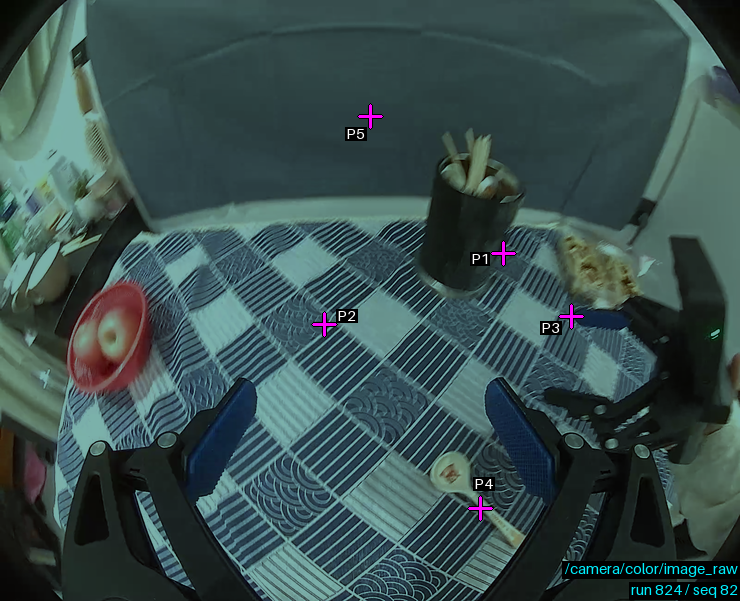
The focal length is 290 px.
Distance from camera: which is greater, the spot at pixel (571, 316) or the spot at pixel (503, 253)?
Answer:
The spot at pixel (503, 253).
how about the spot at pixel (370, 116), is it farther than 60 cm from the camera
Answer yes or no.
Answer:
No.
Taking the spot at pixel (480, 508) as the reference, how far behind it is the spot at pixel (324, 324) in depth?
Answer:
About 13.5 cm.
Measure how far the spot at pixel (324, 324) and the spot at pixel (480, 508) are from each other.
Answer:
About 28.2 cm.
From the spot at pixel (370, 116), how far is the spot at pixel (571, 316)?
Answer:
About 43.8 cm.
